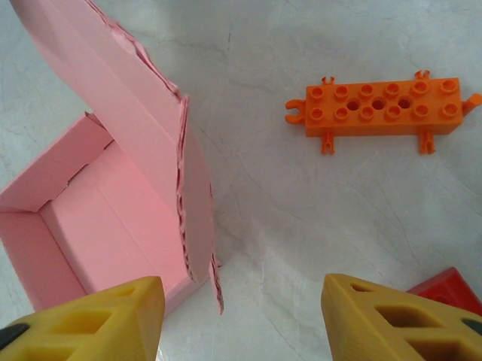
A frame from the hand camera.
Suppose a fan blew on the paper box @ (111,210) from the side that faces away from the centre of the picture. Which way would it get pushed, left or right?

right

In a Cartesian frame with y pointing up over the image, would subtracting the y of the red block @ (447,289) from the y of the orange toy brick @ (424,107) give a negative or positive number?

positive

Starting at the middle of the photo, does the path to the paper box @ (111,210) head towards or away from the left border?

towards

